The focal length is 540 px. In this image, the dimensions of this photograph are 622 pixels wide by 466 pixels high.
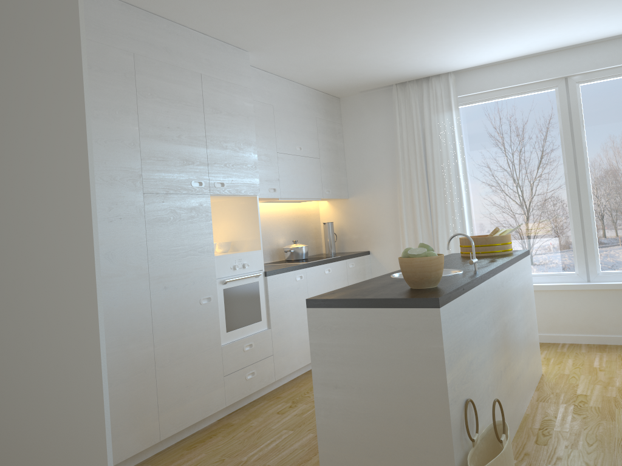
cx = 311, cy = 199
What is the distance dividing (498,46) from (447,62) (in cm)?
51

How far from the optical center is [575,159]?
16.5ft

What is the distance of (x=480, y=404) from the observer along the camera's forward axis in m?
2.45

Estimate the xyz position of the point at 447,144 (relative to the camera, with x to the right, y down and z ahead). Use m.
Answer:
(1.38, -0.55, 5.43)

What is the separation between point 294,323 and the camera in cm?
449

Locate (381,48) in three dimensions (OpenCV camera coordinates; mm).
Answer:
(587, -1260, 4501)

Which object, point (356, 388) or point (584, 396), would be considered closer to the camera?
point (356, 388)

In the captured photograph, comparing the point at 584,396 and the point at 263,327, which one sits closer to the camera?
the point at 584,396

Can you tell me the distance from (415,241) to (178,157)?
9.74 feet

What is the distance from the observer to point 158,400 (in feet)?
10.3

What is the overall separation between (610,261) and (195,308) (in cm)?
373

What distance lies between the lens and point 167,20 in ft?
11.5

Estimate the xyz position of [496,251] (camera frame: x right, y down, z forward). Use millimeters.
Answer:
(1344, 380, 3894)

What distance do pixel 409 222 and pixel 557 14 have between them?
2.43 meters

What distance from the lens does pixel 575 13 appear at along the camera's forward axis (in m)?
4.05

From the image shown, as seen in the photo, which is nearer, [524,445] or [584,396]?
[524,445]

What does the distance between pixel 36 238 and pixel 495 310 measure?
228cm

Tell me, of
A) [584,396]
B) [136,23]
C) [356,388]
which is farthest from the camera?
[584,396]

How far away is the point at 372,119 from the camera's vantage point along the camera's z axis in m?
5.93

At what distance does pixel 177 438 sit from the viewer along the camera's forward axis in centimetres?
335

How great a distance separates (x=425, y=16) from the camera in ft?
12.6

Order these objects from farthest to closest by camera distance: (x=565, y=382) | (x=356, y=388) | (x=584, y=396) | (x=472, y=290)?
(x=565, y=382)
(x=584, y=396)
(x=472, y=290)
(x=356, y=388)

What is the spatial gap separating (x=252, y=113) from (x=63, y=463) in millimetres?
2928
